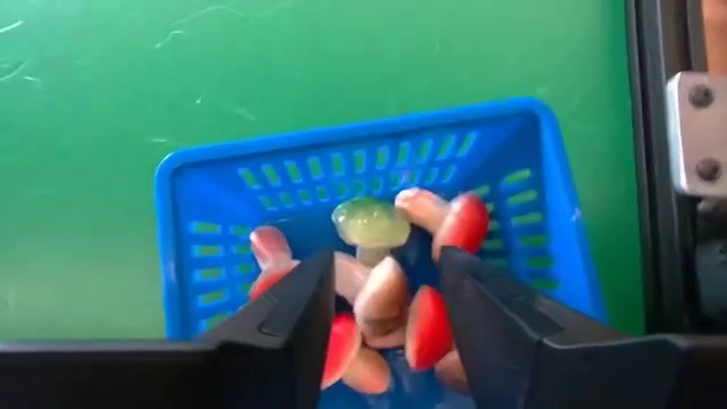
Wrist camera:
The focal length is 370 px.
Q: For the blue basket seen at column 205, row 186, what's the left/right correction for the gripper? Measure in millimetres. No need to be exact. Answer in JSON. Count left as positive.
A: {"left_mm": 56}
Q: How far ahead, along the approach direction, is the blue basket seen at column 205, row 186 from the gripper fingers? Measure in millimetres. No need to be exact. Answer in JSON.
A: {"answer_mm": 7}
